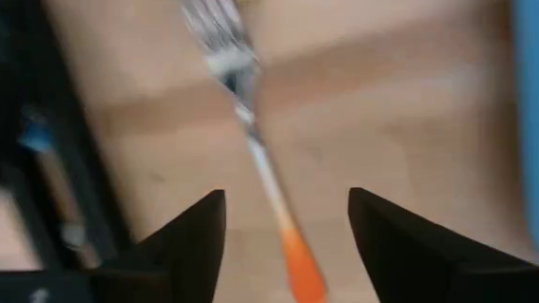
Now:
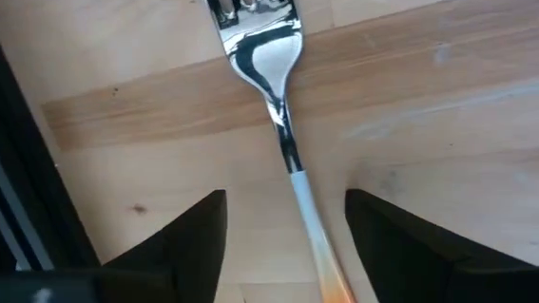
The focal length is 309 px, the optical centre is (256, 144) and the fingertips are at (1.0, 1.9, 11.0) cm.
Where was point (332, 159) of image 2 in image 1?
[281, 135]
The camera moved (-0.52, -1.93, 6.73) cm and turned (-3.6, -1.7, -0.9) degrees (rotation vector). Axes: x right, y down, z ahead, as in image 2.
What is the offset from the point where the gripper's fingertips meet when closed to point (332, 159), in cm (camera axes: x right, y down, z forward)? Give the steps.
Match in image 1: (281, 135)
Lens distortion: small
With the camera's turn undone = (281, 135) rotated by (3.6, 1.7, 0.9) degrees = (291, 116)
Shift in y = 116 − 159 = -43 px
Pixels from centre = 116 − 144 = -28 px
Depth = (focal length × move down − pixels from centre × move ahead) / shift = (309 × (-1.93) − (-28) × 6.73) / (-43) = (-596.37 − (-188.44)) / (-43) = -407.93 / (-43) = 9.5 cm
Right of the camera = (x − centre x) × depth / focal length = (332 − 256) × 9.5 / 309 = 2.3 cm
Down from the camera = (y − centre y) × depth / focal length = (159 − 144) × 9.5 / 309 = 0.5 cm
From the fingertips = (right, down, depth) − fingertips = (2.3, 0.5, 9.5) − (1.0, 1.9, 11.0) = (1.3, -1.4, -1.5) cm
Would the fingertips close on that exact spot? no
